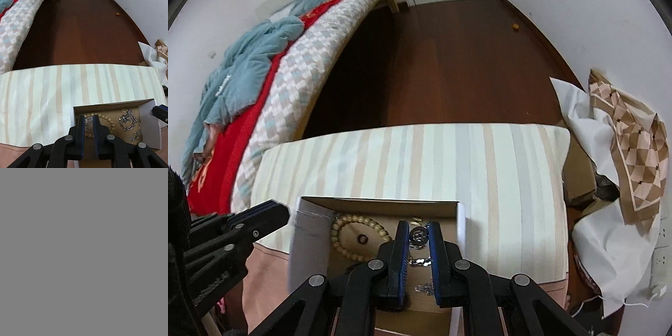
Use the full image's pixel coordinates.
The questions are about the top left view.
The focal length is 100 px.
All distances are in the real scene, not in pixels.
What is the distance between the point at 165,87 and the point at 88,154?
684mm

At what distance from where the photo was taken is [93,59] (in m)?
0.829

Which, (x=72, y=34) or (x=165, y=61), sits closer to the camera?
(x=165, y=61)

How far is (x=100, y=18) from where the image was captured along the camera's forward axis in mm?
1110

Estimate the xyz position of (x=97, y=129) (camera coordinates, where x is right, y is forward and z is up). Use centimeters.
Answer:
(1.3, 9.1, -4.3)

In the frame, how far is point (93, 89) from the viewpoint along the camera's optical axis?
0.827 feet

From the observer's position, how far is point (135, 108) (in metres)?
0.235

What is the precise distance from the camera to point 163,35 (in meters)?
0.652

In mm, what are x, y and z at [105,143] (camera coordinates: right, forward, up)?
(18, 71, -48)

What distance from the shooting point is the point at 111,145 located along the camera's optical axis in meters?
0.067

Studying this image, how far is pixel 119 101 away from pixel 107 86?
0.161 feet

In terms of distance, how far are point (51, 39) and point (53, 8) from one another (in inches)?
31.41

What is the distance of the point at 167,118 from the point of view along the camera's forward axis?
108 mm

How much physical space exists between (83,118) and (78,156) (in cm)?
5.1

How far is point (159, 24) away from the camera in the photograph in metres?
0.651

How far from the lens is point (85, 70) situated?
0.271m

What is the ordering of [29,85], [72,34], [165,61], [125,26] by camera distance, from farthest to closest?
1. [125,26]
2. [72,34]
3. [165,61]
4. [29,85]

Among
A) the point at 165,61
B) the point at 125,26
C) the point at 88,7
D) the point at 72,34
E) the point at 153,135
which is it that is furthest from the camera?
the point at 88,7

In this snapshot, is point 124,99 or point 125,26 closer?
point 124,99

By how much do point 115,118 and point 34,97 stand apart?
0.205 metres

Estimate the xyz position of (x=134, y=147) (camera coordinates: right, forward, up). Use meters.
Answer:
(0.041, 0.063, -0.051)

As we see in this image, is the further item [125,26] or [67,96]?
[125,26]

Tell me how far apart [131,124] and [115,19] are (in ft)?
4.519
